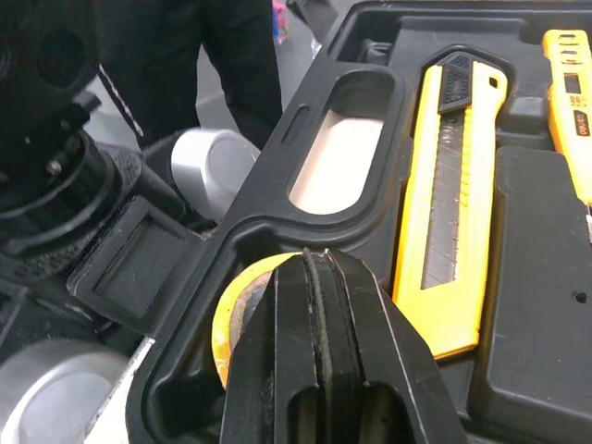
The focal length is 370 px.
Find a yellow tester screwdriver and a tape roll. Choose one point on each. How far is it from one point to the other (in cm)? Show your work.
Yellow tester screwdriver: at (440, 277), depth ≈ 10.6 cm
Tape roll: at (239, 300), depth ≈ 10.0 cm
Difference in the image plane ≈ 5.8 cm
Depth difference = 10.6 - 10.0 = 0.6 cm
Distance = √(difference in the image plane² + depth difference²) = √(5.8² + 0.6²) = 5.8 cm
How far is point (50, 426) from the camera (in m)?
0.21
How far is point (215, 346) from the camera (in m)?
0.09
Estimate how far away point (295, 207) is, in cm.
12.0
